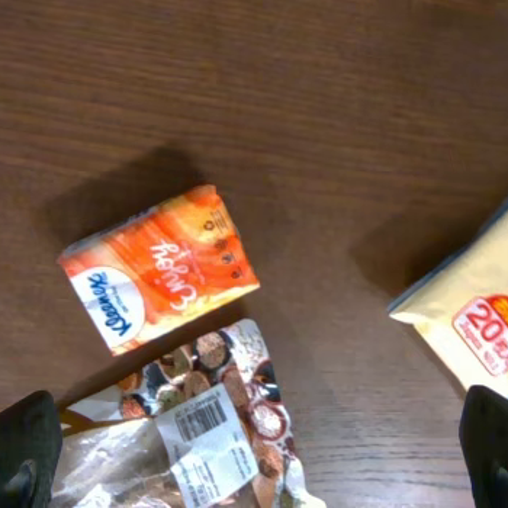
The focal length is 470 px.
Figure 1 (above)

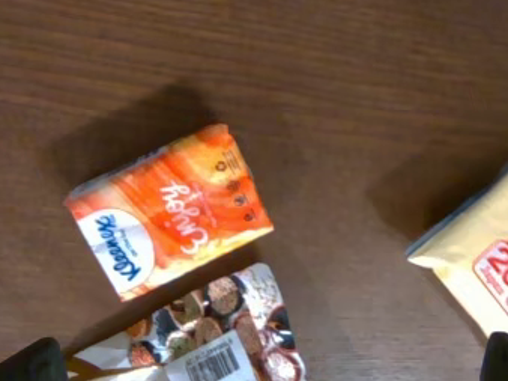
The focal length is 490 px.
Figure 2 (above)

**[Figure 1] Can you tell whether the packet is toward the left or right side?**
Left

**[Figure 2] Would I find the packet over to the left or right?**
Left

